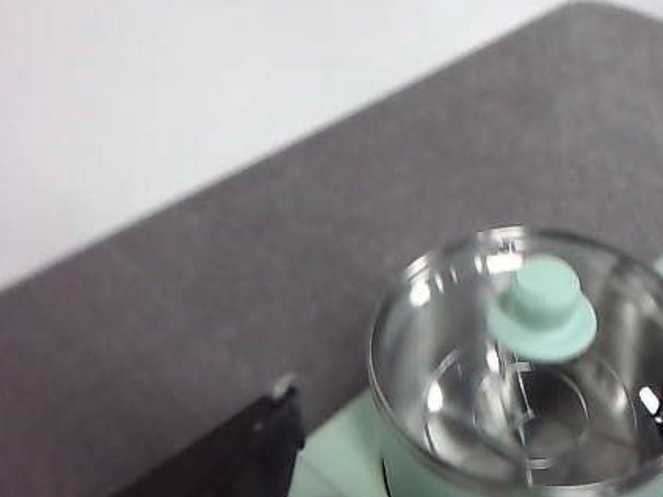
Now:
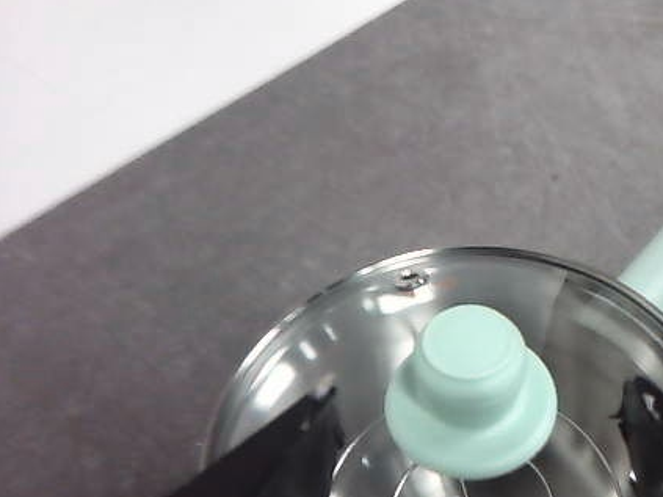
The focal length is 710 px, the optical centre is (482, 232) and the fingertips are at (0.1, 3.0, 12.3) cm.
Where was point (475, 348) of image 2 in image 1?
[550, 281]
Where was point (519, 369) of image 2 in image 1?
[576, 299]
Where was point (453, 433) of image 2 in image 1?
[528, 332]
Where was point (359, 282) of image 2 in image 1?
[475, 243]
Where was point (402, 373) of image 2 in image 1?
[499, 298]
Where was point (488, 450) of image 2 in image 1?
[549, 345]
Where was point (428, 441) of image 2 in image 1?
[512, 336]
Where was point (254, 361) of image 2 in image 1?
[409, 279]
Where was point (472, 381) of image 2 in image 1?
[546, 300]
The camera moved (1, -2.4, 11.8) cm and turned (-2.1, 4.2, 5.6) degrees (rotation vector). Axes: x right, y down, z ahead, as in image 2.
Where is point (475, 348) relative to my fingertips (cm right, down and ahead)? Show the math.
In image 1: (550, 281)
Lens distortion: small
Corrected for the turn = (550, 281) rotated by (2.1, -4.2, -5.6) degrees = (501, 250)
Parallax in y = 250 - 348 = -98 px
Pixels from centre = 250 - 232 = 18 px
Depth = (focal length · move down - pixels from centre · move ahead) / parallax = (710 · (-2.4) - 18 · 11.8) / (-98) = (-1704 - 212.4) / (-98) = -1916.4 / (-98) = 19.6 cm
Right of the camera = (x - centre x) · depth / focal length = (475 - 482) · 19.6 / 710 = -0.2 cm
Down from the camera = (y - centre y) · depth / focal length = (348 - 232) · 19.6 / 710 = 3.2 cm
From the fingertips = (right, down, depth) - fingertips = (-0.2, 3.2, 19.6) - (0.1, 3.0, 12.3) = (-0.3, 0.2, 7.3) cm
Between the fingers? no
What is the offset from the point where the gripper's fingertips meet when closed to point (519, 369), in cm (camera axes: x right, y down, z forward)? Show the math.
In image 1: (576, 299)
Lens distortion: small
Corrected for the turn = (576, 299) rotated by (2.1, -4.2, -5.6) degrees = (528, 266)
Parallax in y = 266 - 369 = -103 px
Pixels from centre = 266 - 232 = 34 px
Depth = (focal length · move down - pixels from centre · move ahead) / parallax = (710 · (-2.4) - 34 · 11.8) / (-103) = (-1704 - 401.2) / (-103) = -2105.2 / (-103) = 20.4 cm
Right of the camera = (x - centre x) · depth / focal length = (519 - 482) · 20.4 / 710 = 1.1 cm
Down from the camera = (y - centre y) · depth / focal length = (369 - 232) · 20.4 / 710 = 3.9 cm
From the fingertips = (right, down, depth) - fingertips = (1.1, 3.9, 20.4) - (0.1, 3.0, 12.3) = (1.0, 0.9, 8.1) cm
Between the fingers? no
